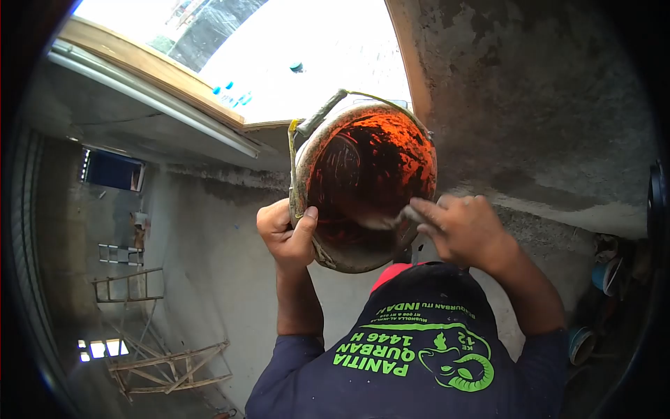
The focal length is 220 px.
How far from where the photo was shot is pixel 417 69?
0.304m

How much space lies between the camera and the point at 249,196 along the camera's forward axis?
205.4cm

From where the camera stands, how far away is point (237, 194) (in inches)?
83.86

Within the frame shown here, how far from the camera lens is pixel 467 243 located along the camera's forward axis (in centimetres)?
23.5

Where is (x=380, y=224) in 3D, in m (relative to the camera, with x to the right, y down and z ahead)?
(0.078, 0.019, 0.367)

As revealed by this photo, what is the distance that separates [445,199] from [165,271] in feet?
11.733

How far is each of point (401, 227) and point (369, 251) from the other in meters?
0.086

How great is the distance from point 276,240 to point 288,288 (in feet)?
0.372

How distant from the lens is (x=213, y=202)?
2.202 meters

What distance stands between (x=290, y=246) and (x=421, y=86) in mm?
378

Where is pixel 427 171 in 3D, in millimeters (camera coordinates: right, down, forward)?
(179, -82, 385)

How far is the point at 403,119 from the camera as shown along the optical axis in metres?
0.304

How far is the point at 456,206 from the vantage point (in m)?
0.248

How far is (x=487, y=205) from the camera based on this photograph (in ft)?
0.786

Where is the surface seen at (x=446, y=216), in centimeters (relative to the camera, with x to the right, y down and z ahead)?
(14.4, 0.3, 25.1)

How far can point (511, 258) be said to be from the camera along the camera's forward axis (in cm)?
21.5
